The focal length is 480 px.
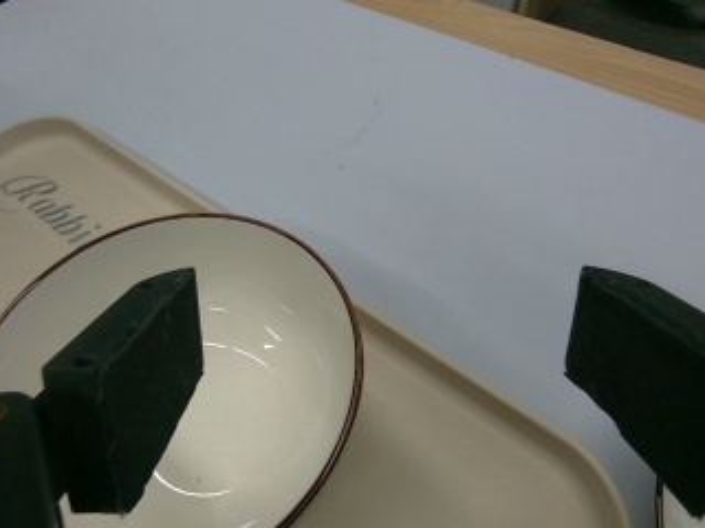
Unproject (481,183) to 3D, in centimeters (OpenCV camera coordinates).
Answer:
(7.1, -4.4, 26.5)

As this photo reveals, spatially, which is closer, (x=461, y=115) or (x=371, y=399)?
(x=371, y=399)

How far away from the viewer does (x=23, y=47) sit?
1.213 ft

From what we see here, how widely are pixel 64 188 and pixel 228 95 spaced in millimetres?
119

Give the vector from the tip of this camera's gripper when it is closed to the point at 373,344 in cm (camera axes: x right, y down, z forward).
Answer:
(0.2, 2.8, 9.4)

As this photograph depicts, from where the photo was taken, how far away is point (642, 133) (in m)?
0.285

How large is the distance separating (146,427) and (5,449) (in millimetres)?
22

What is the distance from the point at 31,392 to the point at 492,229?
206mm

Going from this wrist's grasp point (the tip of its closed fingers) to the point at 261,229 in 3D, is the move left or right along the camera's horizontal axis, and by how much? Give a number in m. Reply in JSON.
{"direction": "left", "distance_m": 0.038}

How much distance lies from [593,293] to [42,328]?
157 mm

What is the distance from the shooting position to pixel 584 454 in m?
0.169

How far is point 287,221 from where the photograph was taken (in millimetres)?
253

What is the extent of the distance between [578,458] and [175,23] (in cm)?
40.7

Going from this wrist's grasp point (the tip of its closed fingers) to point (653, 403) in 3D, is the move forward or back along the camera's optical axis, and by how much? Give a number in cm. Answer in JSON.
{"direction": "back", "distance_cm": 3.5}

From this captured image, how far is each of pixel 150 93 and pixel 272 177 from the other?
0.128 metres

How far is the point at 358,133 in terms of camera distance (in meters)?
0.293

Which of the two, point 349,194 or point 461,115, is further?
point 461,115

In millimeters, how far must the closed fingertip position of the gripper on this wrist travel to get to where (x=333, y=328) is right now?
48

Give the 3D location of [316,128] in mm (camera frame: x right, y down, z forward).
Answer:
(-23, -84, 297)

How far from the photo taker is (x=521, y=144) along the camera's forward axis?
0.283 meters

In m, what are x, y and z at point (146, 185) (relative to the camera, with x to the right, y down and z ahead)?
(-0.117, -0.044, 0.268)

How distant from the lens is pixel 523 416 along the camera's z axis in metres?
0.180

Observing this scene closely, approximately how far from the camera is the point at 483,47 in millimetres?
345

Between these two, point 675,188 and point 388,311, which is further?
point 675,188

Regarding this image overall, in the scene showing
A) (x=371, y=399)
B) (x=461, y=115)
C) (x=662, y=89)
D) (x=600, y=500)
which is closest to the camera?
(x=600, y=500)

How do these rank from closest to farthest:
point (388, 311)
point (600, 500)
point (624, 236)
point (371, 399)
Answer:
point (600, 500), point (371, 399), point (388, 311), point (624, 236)

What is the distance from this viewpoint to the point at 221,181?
27.2 cm
